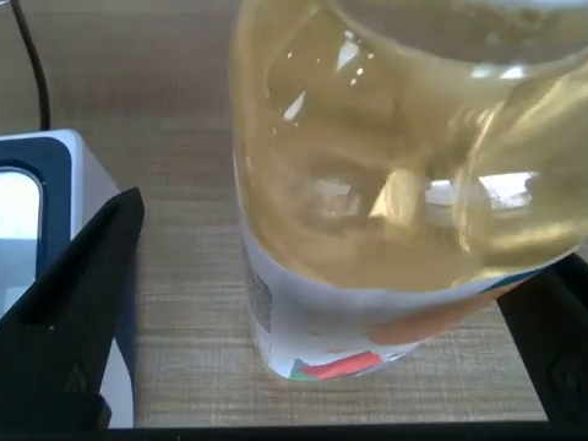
- camera-to-spot at (206,179) distance: 9 inches.
- viewer distance to the spot at (152,292): 7 inches.
- lens-to-spot at (490,327) distance: 8 inches.
- the spot at (216,214) range from camera: 8 inches.
